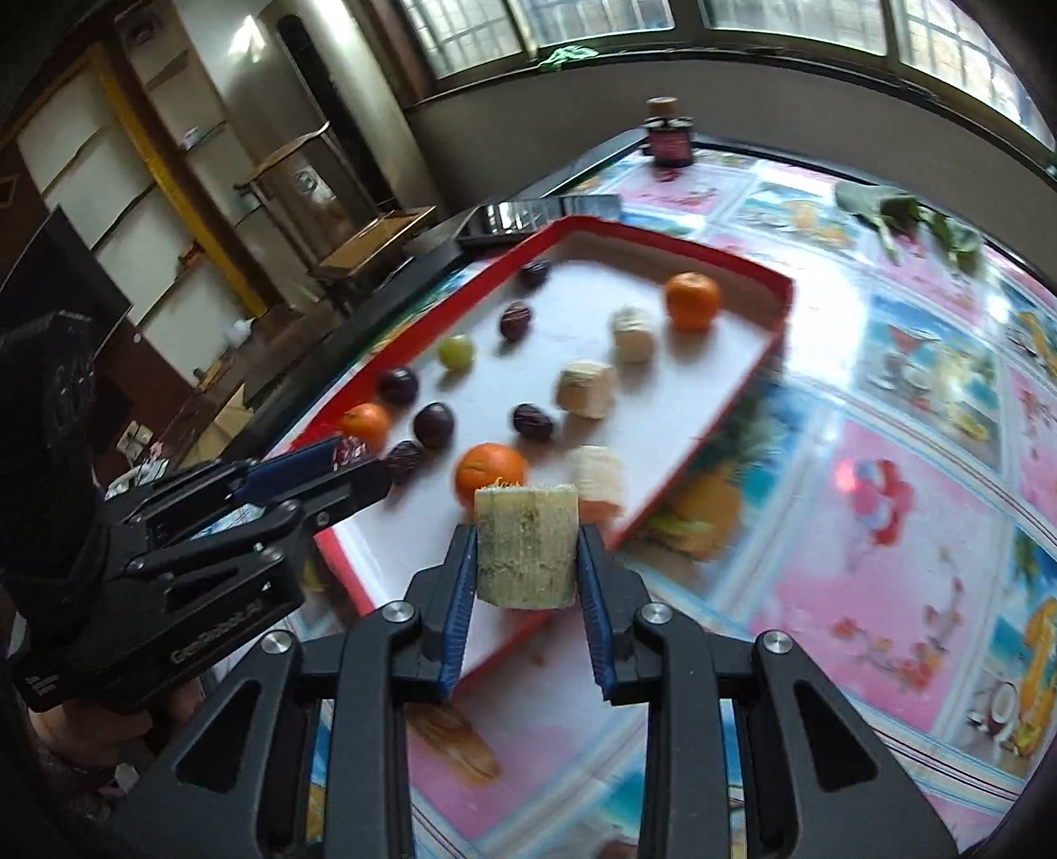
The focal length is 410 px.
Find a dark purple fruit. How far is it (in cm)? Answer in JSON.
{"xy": [435, 425], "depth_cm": 22.7}
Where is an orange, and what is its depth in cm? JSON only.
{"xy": [489, 463], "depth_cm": 18.5}
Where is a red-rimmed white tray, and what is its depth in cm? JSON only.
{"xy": [673, 401], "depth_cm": 20.9}
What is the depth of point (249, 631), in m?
0.08
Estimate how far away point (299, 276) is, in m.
1.65
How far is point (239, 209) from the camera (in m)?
1.27
